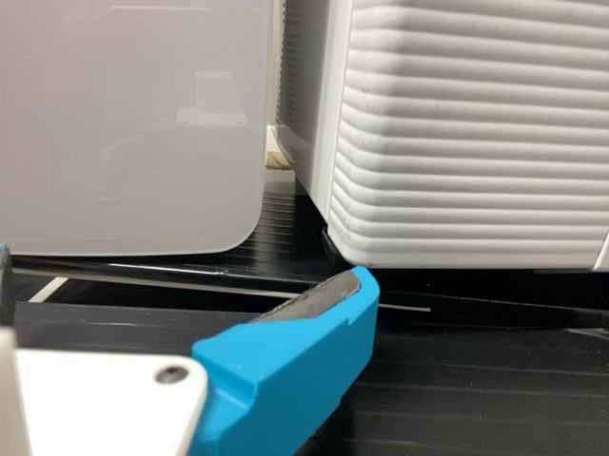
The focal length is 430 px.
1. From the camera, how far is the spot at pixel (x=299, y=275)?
28.9 cm
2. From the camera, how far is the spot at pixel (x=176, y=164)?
24.8 cm
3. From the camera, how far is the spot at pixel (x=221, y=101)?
23.5 cm
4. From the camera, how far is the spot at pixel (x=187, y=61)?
22.5 cm
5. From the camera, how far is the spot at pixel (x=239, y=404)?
7.7 cm
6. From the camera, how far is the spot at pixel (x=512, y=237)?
23.9 cm
